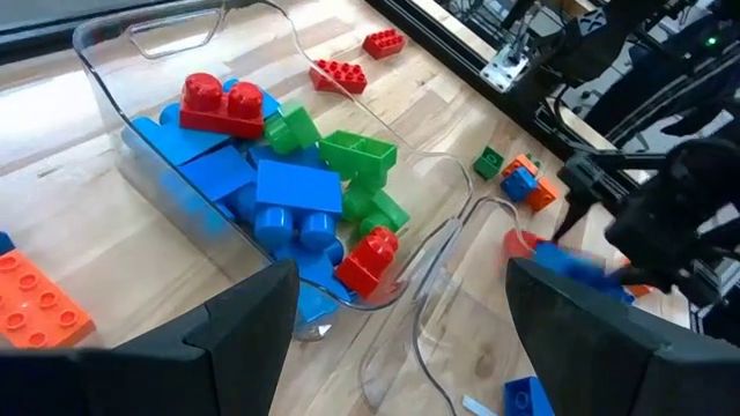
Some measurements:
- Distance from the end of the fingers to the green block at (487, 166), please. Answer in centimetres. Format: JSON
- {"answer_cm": 40.2}
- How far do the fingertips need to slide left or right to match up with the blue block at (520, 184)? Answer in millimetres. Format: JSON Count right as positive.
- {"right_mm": 177}
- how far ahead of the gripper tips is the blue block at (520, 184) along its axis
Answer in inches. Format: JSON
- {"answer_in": 14.3}
